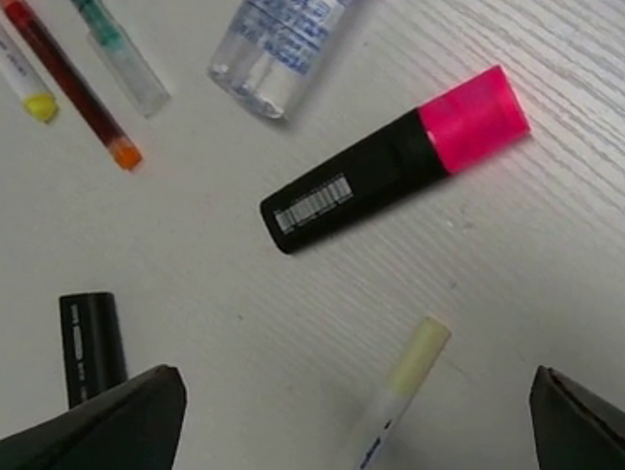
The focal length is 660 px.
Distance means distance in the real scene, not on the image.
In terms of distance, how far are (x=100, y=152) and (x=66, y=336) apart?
0.082 m

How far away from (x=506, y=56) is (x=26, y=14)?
20.5 centimetres

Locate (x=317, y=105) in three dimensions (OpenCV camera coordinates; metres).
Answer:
(0.003, -0.050, 0.267)

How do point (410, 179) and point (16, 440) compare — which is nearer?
point (16, 440)

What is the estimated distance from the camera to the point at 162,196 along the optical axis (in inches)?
11.52

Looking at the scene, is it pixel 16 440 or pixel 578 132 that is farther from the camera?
pixel 578 132

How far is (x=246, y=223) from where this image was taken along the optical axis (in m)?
0.279

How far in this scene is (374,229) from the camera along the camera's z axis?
259 mm

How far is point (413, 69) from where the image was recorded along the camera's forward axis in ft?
0.830

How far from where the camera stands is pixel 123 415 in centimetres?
11.9

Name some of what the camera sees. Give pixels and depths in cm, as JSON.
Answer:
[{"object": "pink-capped highlighter", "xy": [391, 160], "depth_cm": 24.1}, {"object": "pale yellow cap", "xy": [423, 347], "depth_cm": 25.3}]

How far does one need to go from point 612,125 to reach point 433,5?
79 millimetres

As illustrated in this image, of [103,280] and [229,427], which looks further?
[103,280]

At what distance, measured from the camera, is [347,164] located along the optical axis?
248mm

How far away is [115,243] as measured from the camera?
0.990 ft

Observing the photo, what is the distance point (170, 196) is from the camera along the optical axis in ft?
0.955

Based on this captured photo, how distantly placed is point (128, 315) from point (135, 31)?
12.1 centimetres

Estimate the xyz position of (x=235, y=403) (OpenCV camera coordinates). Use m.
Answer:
(-0.033, 0.073, 0.283)
